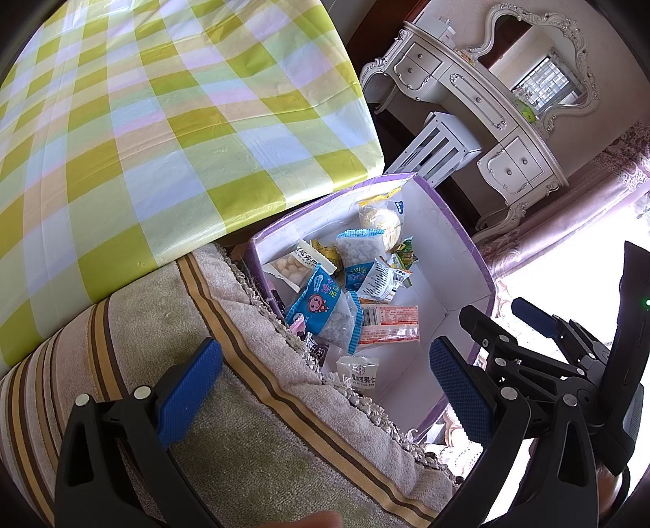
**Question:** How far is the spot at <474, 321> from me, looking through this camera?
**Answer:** 0.148 meters.

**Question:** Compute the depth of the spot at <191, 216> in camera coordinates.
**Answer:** 0.158 meters.

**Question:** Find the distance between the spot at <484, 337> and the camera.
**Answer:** 0.135 meters.

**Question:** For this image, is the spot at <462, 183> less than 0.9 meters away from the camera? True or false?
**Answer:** False.

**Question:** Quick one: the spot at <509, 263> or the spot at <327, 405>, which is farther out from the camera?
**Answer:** The spot at <509, 263>.

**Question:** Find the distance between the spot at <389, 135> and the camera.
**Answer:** 1.588 meters.

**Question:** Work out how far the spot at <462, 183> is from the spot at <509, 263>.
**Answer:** 0.819 meters.

